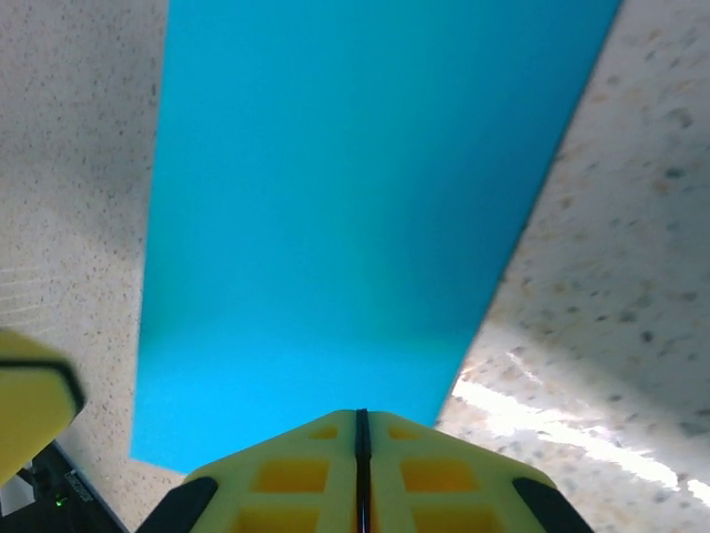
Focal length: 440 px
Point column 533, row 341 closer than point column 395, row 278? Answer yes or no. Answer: Yes
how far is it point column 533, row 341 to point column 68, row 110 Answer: 29.8 cm
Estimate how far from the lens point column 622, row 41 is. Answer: 9.0 cm
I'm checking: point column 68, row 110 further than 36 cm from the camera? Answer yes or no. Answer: No
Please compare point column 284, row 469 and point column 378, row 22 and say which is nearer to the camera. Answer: Point column 284, row 469
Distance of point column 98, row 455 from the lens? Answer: 33.0 cm
